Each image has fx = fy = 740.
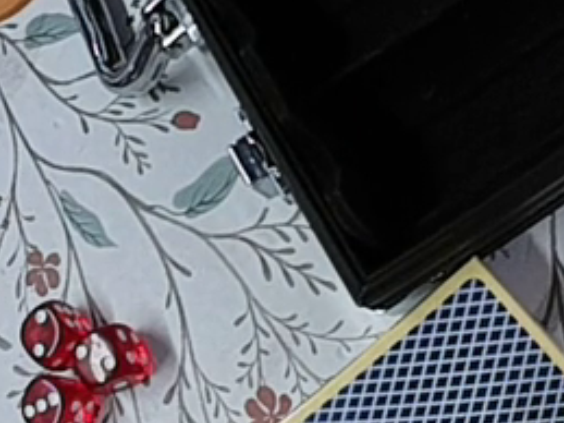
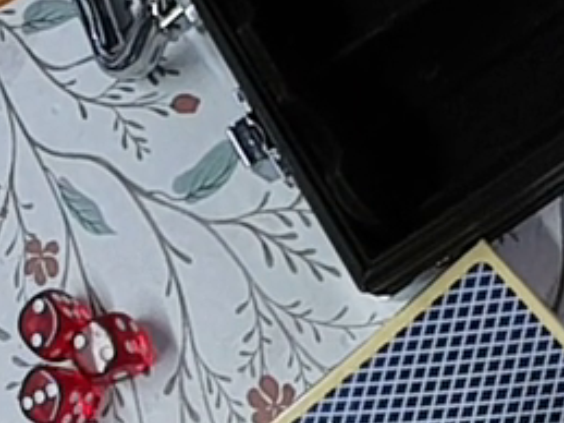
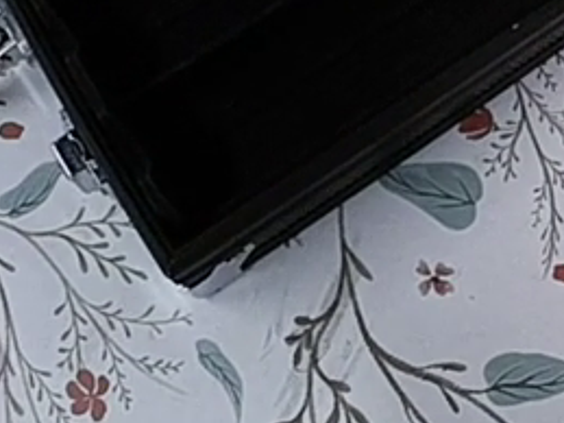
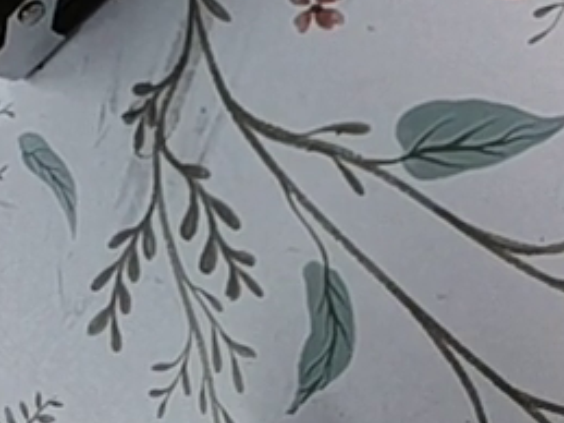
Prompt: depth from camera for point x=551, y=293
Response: Approx. 12.6 centimeters

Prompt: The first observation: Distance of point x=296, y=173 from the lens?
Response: Approx. 16.9 centimeters

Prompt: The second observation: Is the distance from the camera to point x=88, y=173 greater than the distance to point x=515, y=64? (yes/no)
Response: Yes

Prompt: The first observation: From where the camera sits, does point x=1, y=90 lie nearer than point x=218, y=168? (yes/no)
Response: No

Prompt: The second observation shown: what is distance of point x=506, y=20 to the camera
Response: Approx. 17.6 centimeters

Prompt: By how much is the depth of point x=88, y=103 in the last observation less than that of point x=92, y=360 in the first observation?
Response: 4.8 centimeters

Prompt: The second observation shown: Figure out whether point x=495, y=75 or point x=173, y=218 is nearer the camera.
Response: Point x=495, y=75

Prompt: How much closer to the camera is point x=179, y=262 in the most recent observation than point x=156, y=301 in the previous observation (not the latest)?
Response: 6.7 centimeters

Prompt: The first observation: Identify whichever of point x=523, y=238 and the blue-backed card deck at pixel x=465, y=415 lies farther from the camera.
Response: Point x=523, y=238

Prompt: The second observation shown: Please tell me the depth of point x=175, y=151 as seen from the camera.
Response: Approx. 21.6 centimeters

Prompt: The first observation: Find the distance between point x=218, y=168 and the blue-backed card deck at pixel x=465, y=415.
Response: Approx. 10.1 centimeters

